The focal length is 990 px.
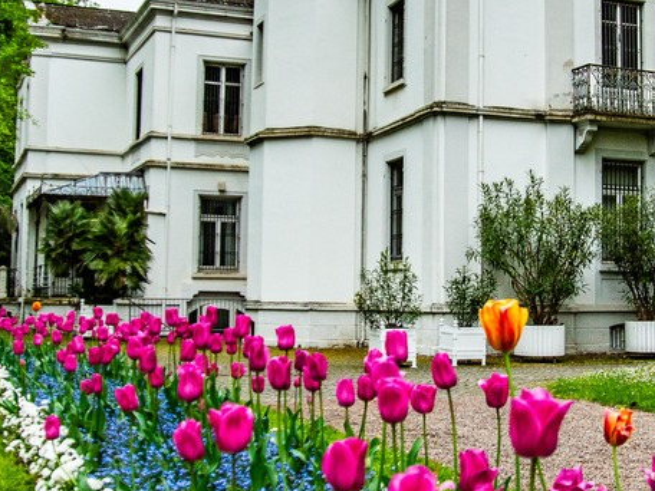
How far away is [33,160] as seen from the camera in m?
28.8

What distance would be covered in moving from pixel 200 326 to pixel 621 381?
279 inches

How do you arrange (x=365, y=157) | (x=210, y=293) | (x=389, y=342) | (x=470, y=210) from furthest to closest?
(x=210, y=293), (x=365, y=157), (x=470, y=210), (x=389, y=342)

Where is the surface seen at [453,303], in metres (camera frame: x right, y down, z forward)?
(2.14, 0.99, 16.79)

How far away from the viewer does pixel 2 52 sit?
1951 cm

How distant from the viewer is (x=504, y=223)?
16.5 metres

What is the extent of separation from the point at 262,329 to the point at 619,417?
57.2ft

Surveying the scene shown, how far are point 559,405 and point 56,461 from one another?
4.41 m

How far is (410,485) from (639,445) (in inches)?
232

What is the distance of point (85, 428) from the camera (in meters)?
6.34

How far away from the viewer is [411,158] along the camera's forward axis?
1833cm

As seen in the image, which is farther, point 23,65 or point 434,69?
point 23,65

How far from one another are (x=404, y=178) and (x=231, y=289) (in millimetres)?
7414

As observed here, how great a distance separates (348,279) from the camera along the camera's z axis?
65.8 feet

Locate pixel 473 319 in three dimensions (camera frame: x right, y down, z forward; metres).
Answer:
(2.48, 1.26, 16.76)

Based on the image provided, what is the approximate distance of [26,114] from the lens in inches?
973

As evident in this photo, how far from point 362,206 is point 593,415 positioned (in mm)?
11417

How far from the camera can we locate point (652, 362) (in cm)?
1565

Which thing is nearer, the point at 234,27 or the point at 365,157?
the point at 365,157

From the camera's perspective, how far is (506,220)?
16553mm

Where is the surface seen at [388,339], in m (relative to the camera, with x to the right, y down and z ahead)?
(0.24, 0.36, 3.83)

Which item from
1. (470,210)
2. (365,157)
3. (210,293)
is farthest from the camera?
(210,293)

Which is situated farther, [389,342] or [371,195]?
[371,195]
